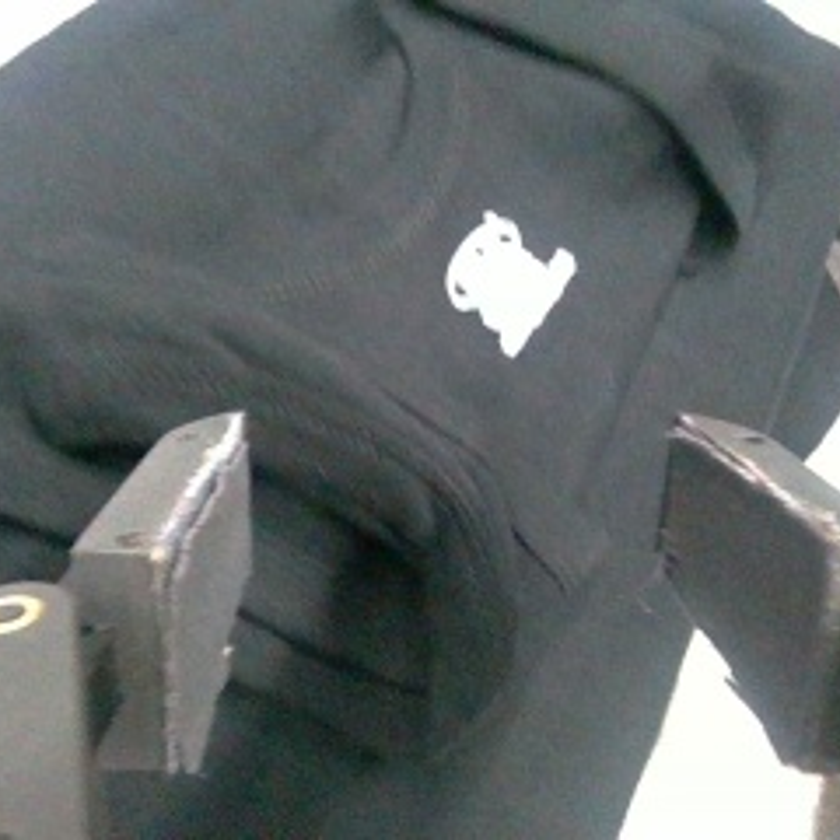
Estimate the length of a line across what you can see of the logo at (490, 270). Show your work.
Real size: about 2.8 cm
Edge pixels: (460, 248), (548, 311)
Size in pixels = sqrt((548 - 460)^2 + (311 - 248)^2) = 108 px
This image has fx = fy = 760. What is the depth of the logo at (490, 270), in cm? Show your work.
Distance from the camera = focal length * real size / size in pixels = 760 * 2.8 / 108 = 19.7 cm
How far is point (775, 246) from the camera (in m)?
0.222
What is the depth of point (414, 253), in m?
0.192
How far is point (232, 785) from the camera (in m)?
0.136
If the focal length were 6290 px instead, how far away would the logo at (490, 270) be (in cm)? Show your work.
Distance from the camera = focal length * real size / size in pixels = 6290 * 2.8 / 108 = 163.1 cm
